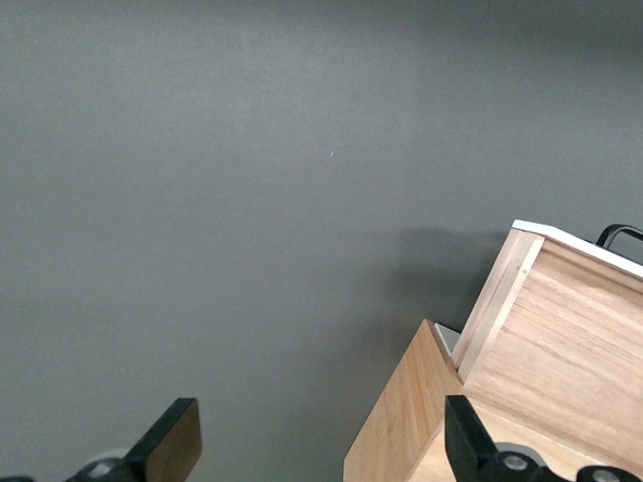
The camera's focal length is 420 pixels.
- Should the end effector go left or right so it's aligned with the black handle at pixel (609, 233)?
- Right
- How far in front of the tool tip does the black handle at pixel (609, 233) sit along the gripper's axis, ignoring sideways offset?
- Around 10.2 inches
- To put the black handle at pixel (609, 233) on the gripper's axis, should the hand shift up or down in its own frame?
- Up
